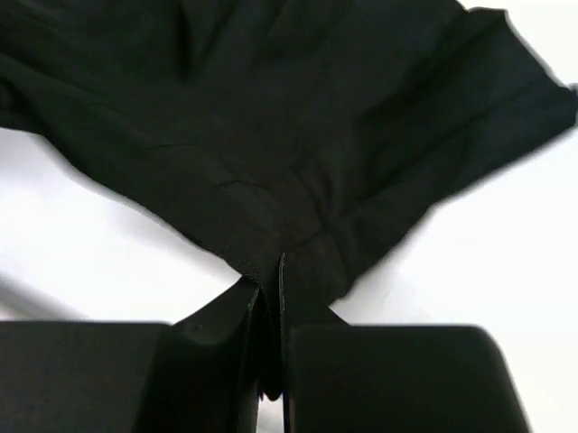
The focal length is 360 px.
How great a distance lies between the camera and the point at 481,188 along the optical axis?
29.5cm

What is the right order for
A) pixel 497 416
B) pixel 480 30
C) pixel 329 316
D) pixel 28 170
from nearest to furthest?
pixel 497 416 → pixel 329 316 → pixel 480 30 → pixel 28 170

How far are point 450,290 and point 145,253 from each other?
293 millimetres

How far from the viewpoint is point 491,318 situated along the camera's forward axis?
29.2cm

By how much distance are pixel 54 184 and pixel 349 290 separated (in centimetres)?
34.0

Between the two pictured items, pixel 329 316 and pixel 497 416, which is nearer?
pixel 497 416

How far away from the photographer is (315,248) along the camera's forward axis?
0.257m

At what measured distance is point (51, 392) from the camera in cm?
3.1

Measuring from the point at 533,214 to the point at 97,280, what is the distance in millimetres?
420

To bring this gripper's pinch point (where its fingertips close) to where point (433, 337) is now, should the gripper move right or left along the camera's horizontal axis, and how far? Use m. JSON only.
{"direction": "right", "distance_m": 0.020}

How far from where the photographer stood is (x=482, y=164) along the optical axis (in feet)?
0.897

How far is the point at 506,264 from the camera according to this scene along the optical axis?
0.952ft

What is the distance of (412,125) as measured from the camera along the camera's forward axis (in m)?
0.277

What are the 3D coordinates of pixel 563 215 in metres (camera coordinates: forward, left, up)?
(0.281, -0.221, 0.005)

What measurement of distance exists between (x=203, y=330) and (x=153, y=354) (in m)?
0.041

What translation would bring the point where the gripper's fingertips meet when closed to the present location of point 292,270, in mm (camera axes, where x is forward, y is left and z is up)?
(-25, -7, 0)

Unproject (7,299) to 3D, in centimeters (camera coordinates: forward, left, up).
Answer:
(40.0, 32.3, -8.9)

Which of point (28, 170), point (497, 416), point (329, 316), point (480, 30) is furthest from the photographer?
point (28, 170)

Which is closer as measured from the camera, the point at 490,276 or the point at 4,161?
the point at 490,276

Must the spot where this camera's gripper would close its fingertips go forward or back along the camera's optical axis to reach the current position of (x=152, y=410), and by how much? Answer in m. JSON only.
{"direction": "back", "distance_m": 0.116}

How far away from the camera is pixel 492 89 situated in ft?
0.874

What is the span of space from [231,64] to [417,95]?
152 millimetres

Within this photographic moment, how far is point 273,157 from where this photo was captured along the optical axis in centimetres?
26.6

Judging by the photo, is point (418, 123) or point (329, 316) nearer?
point (329, 316)

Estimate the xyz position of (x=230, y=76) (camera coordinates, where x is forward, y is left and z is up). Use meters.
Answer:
(0.285, 0.047, 0.118)

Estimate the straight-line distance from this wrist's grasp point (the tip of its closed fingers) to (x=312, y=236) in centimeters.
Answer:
10.9

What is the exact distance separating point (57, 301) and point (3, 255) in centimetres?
9.1
